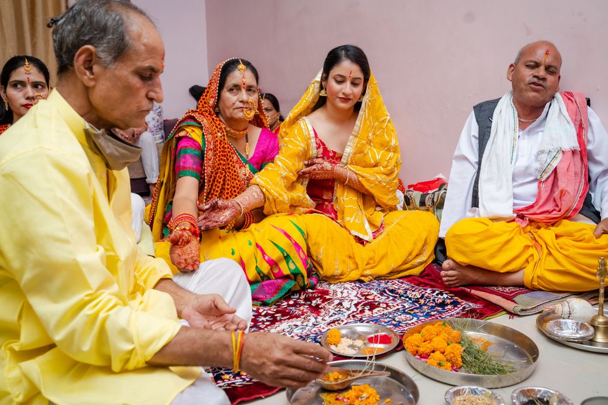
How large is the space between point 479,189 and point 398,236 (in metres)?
0.66

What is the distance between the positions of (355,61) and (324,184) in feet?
3.08

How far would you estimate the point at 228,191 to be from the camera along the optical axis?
3406 mm

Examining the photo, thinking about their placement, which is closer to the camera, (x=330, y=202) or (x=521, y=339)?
(x=521, y=339)

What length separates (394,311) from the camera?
3077 mm

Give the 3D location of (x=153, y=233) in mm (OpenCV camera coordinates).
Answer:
(-998, 206, 3415)

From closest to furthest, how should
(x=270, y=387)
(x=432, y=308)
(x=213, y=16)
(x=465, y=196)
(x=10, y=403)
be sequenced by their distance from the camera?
(x=10, y=403) → (x=270, y=387) → (x=432, y=308) → (x=465, y=196) → (x=213, y=16)

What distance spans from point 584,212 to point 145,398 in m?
3.22

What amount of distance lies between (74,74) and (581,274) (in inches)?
117

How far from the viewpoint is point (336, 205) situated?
12.9 feet

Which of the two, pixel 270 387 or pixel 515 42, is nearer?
pixel 270 387

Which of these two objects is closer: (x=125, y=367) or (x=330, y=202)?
(x=125, y=367)

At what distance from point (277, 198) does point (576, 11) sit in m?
2.54

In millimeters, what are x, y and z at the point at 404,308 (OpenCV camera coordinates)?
(608, 638, 3130)

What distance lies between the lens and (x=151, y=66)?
5.33 ft

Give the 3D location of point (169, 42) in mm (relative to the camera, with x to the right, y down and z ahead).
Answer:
(-1978, -2342, 7551)

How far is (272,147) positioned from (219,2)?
14.7ft

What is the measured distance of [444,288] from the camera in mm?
3469

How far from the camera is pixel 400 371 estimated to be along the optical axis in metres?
2.13

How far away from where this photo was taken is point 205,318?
1923 mm

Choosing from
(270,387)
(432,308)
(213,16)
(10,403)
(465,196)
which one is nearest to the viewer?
(10,403)

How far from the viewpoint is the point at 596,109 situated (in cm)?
375

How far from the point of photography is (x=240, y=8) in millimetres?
7015
